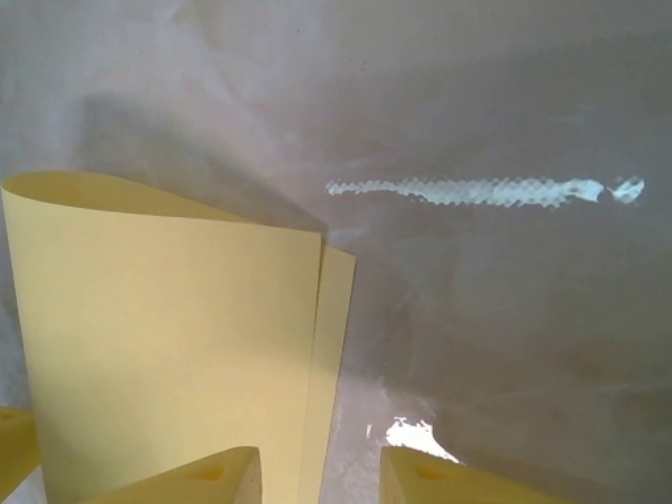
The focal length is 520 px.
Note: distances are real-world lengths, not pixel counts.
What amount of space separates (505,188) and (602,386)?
0.111 feet

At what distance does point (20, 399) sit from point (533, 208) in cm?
20.9

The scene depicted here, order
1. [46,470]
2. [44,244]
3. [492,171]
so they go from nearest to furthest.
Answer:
[492,171]
[44,244]
[46,470]

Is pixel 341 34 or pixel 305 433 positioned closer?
pixel 341 34

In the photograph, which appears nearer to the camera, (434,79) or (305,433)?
(434,79)

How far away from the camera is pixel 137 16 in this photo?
4.73 inches

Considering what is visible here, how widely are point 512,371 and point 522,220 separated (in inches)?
1.01

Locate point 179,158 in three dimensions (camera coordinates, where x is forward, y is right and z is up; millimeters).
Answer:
(121, -37, 22)

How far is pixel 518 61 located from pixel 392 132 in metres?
0.023

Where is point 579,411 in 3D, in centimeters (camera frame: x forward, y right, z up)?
(8.2, 3.9, -2.5)

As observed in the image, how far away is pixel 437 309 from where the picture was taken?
0.303 ft

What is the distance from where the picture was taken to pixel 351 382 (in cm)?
10.6

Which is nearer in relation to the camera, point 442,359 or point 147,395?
point 442,359

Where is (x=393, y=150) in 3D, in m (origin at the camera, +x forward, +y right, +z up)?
(0.091, 0.010, 0.018)

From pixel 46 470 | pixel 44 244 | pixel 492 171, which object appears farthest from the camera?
pixel 46 470

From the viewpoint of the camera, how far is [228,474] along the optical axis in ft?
0.249

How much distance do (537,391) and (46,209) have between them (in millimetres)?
102

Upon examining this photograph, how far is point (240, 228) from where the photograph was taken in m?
0.106

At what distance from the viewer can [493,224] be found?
84 mm

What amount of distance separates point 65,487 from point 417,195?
119 millimetres

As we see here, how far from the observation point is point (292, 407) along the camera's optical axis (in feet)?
0.376

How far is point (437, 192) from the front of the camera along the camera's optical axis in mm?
88

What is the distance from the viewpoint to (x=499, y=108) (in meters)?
0.081
